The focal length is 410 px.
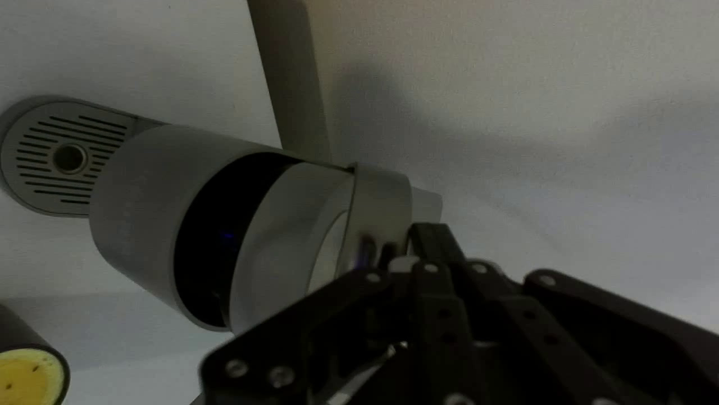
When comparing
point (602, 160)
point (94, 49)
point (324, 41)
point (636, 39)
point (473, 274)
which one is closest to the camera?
point (473, 274)

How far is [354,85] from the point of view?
2.419 feet

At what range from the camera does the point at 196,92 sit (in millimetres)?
484

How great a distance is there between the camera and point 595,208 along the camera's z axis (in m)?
0.62

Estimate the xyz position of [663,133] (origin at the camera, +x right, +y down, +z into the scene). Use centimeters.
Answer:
(37.8, -8.7, 51.4)

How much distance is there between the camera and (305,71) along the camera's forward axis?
78.6cm

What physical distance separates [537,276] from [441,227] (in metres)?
0.05

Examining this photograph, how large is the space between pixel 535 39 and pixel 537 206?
0.26m

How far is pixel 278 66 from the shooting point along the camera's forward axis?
32.26 inches

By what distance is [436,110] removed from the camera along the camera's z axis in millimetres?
680

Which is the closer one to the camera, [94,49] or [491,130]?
[94,49]

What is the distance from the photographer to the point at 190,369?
589 mm

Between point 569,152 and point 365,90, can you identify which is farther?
point 365,90

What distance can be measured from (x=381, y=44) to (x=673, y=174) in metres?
0.45

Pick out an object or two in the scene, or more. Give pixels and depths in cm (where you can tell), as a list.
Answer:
- handle (382, 208)
- wall (533, 112): 59.9 cm
- lid (287, 225)

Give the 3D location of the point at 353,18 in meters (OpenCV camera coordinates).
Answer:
(-0.011, -0.300, 0.670)

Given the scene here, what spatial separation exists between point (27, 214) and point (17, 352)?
0.424ft

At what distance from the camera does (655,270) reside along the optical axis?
617mm
